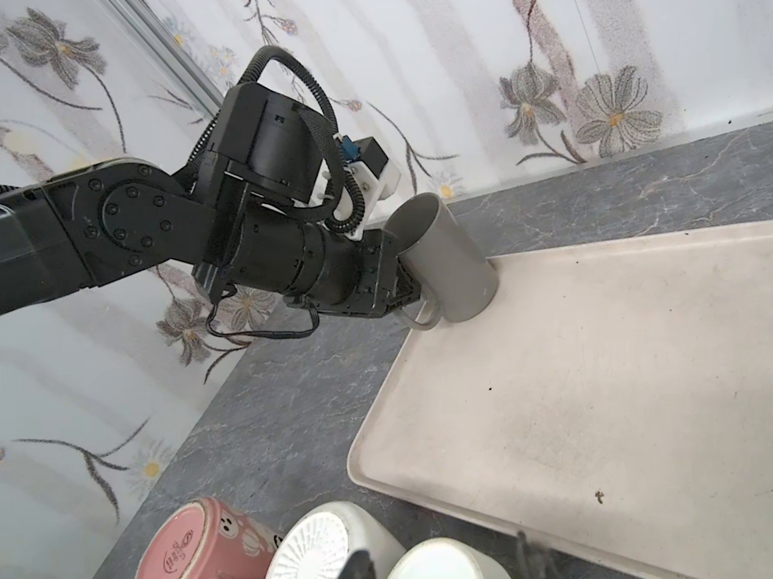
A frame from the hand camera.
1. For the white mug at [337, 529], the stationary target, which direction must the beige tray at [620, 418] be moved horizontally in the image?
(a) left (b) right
(a)
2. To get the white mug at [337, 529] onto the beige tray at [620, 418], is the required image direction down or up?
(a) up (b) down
(a)
